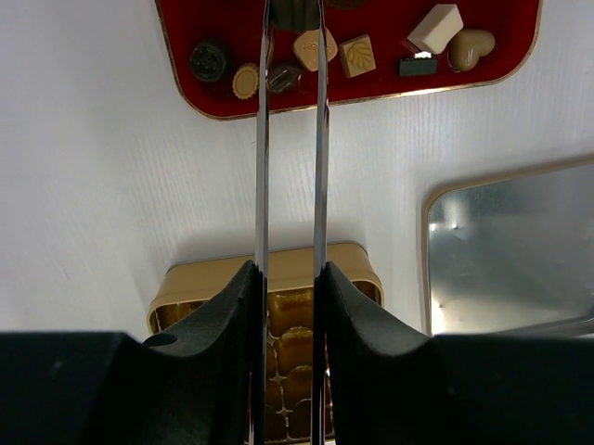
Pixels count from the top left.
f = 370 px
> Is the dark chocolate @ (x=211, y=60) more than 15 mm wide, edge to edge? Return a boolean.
true
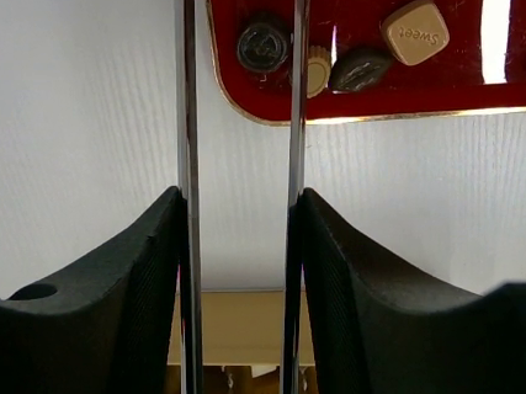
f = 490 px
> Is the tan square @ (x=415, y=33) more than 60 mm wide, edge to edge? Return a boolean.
false
